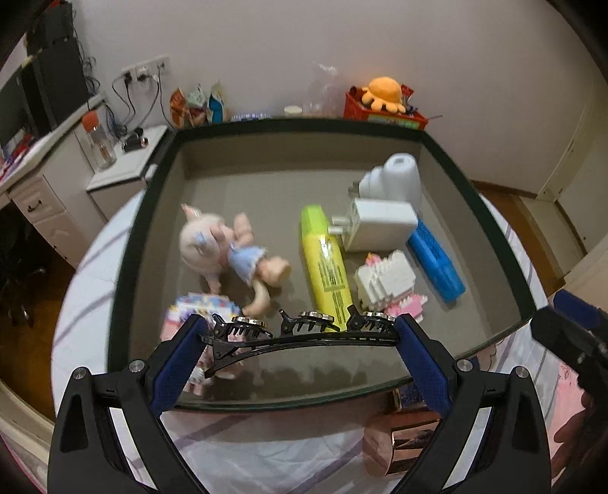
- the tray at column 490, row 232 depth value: 15 cm
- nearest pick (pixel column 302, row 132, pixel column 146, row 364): pixel column 146, row 364
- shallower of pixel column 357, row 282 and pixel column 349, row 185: pixel column 357, row 282
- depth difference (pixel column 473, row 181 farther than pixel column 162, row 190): 126 cm
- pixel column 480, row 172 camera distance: 135 cm
